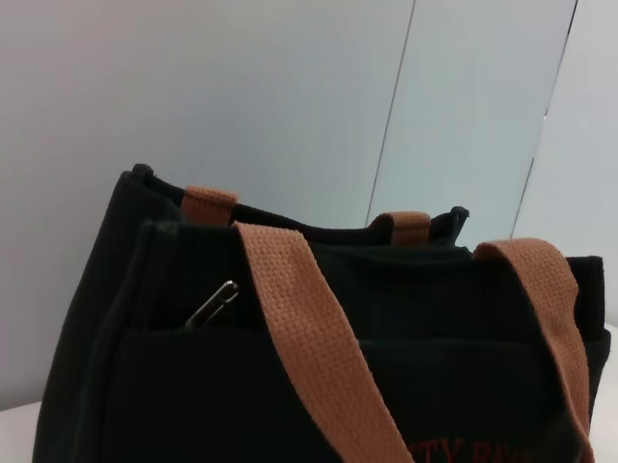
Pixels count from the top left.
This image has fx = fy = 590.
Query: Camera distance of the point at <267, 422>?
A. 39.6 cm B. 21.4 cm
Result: B
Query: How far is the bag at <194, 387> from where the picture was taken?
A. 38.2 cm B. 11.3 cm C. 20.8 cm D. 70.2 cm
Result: C
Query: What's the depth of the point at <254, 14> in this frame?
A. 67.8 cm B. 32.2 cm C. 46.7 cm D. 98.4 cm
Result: C
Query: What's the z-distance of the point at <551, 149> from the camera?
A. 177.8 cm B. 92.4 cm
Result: B
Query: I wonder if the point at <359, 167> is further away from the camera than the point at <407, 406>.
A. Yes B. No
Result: A
